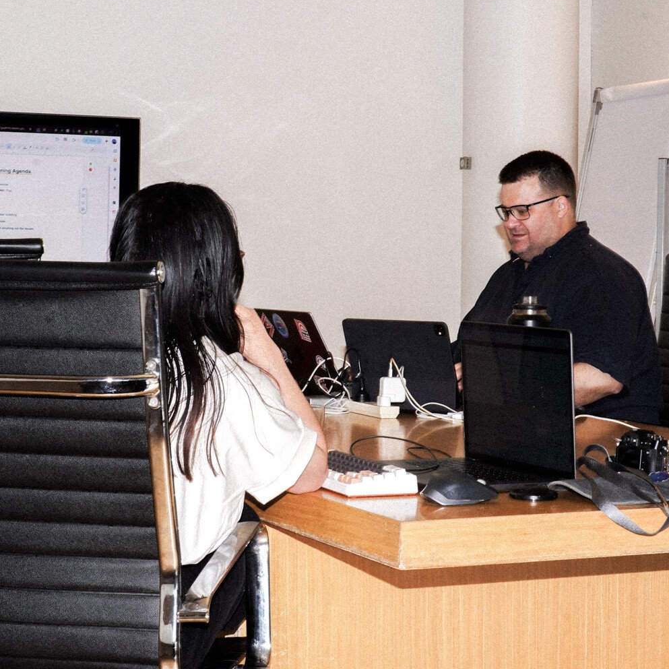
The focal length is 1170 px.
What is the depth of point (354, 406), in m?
3.070
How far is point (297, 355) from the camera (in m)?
3.328
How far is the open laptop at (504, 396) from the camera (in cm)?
200.0
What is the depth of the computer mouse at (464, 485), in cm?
177.2
